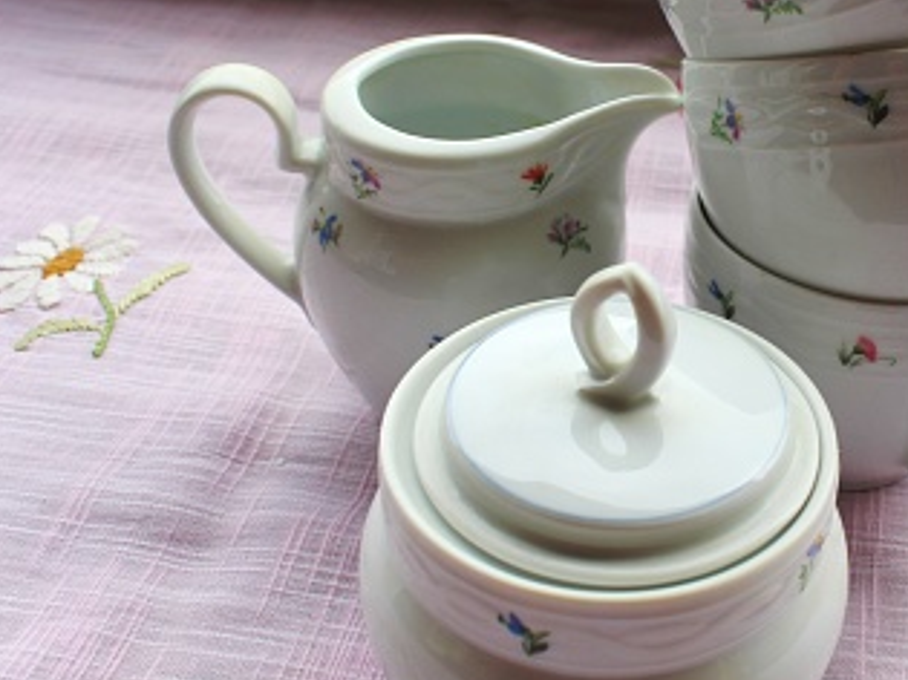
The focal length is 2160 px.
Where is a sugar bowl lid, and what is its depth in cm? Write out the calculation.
Location: (615, 439)
Opposite edges: (413, 436), (820, 442)
Span in pixels = sqrt((820 - 413)^2 + (442 - 436)^2) = 407 px
True span: about 7.9 cm
Distance from the camera = focal length * true span / span in pixels = 2160 * 7.9 / 407 = 41.9 cm
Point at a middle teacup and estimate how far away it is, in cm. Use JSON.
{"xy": [903, 159], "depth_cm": 46.6}
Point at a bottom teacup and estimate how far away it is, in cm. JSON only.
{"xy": [889, 364], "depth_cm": 48.9}
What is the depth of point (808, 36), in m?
0.47
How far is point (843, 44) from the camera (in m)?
0.47
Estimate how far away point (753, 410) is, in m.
0.43
